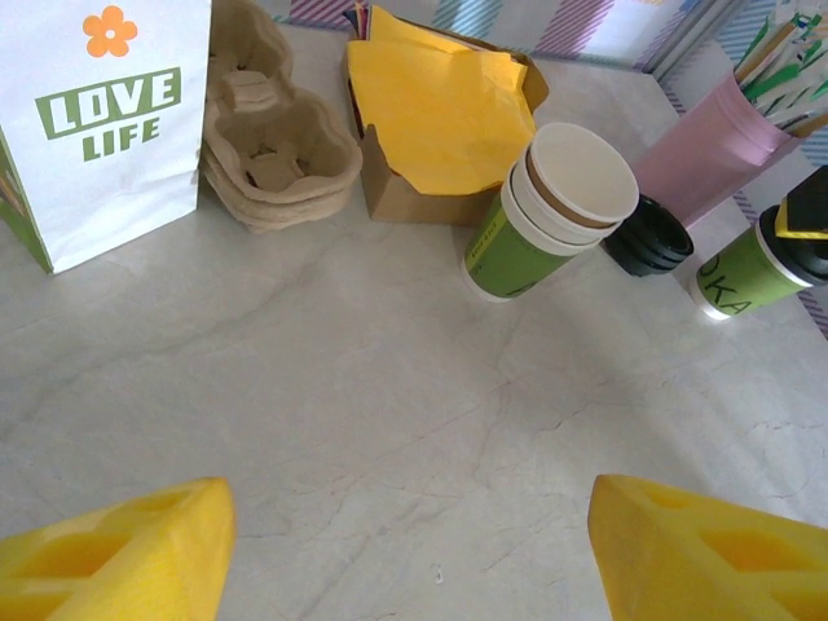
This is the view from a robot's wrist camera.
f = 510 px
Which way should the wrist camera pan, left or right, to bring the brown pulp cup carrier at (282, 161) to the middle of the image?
left

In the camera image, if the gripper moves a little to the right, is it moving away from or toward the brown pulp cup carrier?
away from

